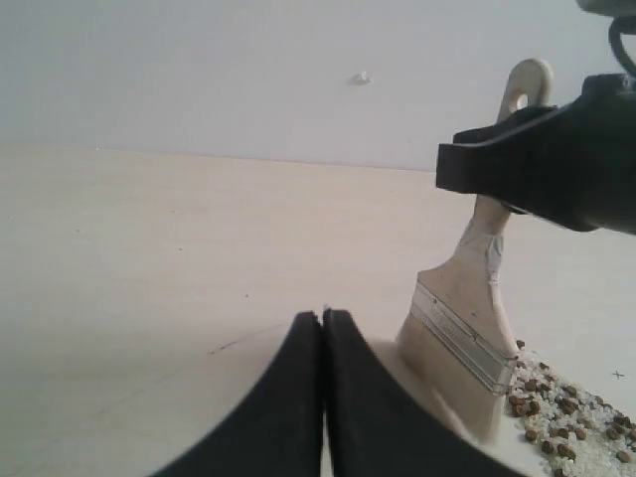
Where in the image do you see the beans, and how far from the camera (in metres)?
(561, 422), 0.351 metres

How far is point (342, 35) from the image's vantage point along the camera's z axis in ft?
1.990

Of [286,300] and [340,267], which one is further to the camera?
[340,267]

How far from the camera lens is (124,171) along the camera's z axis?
61.0 cm

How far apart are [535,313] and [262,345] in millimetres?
256

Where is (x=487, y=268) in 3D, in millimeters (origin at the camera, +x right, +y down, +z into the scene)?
(101, 31, 289)

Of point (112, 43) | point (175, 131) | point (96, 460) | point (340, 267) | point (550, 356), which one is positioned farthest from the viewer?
point (175, 131)

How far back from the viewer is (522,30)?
623 millimetres

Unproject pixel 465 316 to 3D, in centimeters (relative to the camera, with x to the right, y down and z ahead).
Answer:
(9.5, 6.4, 31.3)

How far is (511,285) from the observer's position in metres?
0.492

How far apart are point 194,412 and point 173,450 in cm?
2.8

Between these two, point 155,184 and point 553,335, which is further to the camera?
point 155,184

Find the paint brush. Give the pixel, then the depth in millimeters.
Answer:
[465, 316], 313 millimeters

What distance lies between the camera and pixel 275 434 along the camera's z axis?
0.224 feet

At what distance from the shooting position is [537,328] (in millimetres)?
440

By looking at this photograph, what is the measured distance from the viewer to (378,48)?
2.031ft

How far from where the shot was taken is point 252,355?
1.230 ft

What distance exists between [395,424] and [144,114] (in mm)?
635

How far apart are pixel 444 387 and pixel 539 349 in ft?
0.390
